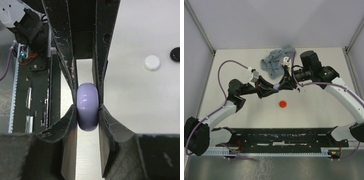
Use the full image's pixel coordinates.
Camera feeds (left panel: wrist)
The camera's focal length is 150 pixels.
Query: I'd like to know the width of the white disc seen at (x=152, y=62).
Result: Around 0.047 m
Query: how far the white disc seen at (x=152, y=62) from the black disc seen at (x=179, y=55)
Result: Around 0.083 m
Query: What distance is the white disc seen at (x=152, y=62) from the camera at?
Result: Around 0.454 m
